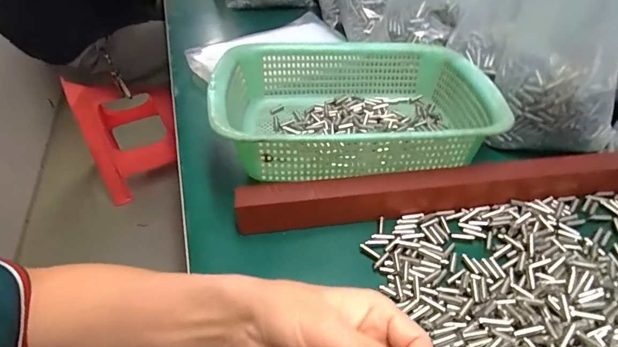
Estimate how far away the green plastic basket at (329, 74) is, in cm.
43.7
